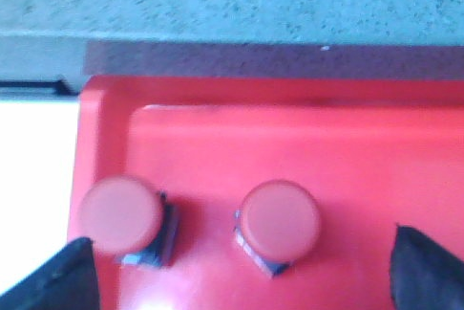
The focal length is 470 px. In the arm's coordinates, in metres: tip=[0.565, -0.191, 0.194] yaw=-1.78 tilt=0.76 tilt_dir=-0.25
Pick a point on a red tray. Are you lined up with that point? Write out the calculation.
Red tray: at (446, 160)
Spot straight below the gripper: (244, 309)
Error right in the image: about 0.131 m
Error up in the image: about 0.087 m
Image right, in the arm's axes = (cos(yaw), sin(yaw)) = (cos(-1.78), sin(-1.78)) = (-0.208, -0.978)
Image up, in the arm's axes = (-sin(yaw), cos(yaw)) = (0.978, -0.208)
Move = error right * image right + error up * image up = 0.131 * (-0.208, -0.978) + 0.087 * (0.978, -0.208) = (0.058, -0.146) m
Goal = tip + move = (0.565, -0.191) + (0.058, -0.146) = (0.623, -0.337) m
Distance to move = sqrt(0.058^2 + (-0.146)^2) = 0.157 m
Lined up (within 0.02 m)? 0.157 >= 0.02, so no
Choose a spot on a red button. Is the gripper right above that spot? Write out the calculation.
Red button: at (121, 209)
Spot straight below the gripper: (244, 309)
Error right in the image: about -0.055 m
Error up in the image: about 0.039 m
Image right, in the arm's axes = (cos(yaw), sin(yaw)) = (cos(-1.78), sin(-1.78)) = (-0.208, -0.978)
Image up, in the arm's axes = (-sin(yaw), cos(yaw)) = (0.978, -0.208)
Move = error right * image right + error up * image up = -0.055 * (-0.208, -0.978) + 0.039 * (0.978, -0.208) = (0.050, 0.046) m
Goal = tip + move = (0.565, -0.191) + (0.050, 0.046) = (0.615, -0.145) m
Distance to move = sqrt(0.050^2 + 0.046^2) = 0.068 m
Lined up (within 0.02 m)? 0.068 >= 0.02, so no
